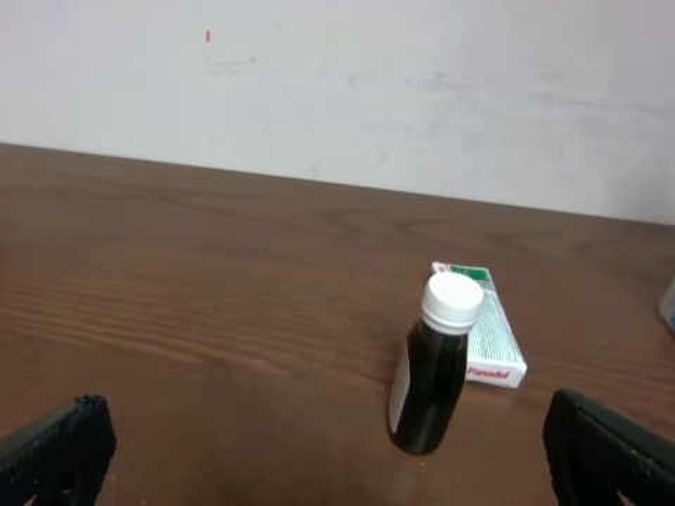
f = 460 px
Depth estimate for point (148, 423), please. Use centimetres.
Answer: 27.6 centimetres
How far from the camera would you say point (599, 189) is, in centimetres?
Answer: 59.6 centimetres
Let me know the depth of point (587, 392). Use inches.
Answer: 13.5 inches
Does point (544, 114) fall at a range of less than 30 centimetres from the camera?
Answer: nope
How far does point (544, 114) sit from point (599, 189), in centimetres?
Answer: 13.0 centimetres
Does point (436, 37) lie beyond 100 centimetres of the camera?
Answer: nope
